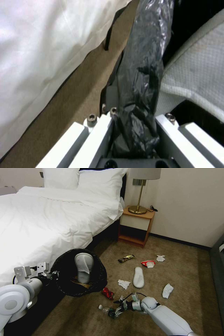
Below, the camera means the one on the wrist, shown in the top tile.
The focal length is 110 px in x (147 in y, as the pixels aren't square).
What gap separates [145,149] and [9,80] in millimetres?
136

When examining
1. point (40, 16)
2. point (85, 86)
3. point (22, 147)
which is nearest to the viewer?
point (40, 16)

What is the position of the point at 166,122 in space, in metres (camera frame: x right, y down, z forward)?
(0.039, 0.021, 0.081)

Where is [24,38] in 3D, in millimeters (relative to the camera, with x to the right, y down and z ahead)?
(-87, -33, 113)

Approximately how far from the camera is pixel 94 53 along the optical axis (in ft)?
2.294

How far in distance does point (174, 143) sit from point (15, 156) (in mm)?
558

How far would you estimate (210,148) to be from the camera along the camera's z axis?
0.206 feet

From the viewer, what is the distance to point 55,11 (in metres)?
0.132

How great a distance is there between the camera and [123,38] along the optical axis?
809 mm

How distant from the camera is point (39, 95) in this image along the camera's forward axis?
6.87 inches

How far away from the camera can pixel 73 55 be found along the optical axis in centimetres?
20.3

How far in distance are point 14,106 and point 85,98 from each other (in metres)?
0.441

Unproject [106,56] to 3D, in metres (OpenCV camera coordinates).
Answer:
(-0.036, -0.122, 0.711)

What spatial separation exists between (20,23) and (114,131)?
0.112m

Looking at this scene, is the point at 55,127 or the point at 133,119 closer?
the point at 133,119

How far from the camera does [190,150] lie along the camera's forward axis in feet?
0.199

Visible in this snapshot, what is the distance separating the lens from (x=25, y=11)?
10.5cm

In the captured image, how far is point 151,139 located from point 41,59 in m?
0.140

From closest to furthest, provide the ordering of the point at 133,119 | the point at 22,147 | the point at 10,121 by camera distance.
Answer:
the point at 133,119, the point at 10,121, the point at 22,147

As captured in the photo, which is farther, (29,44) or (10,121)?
(10,121)

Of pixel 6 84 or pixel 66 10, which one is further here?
pixel 66 10

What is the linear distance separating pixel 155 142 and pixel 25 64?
139mm

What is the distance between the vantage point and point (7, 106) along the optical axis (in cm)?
12.6
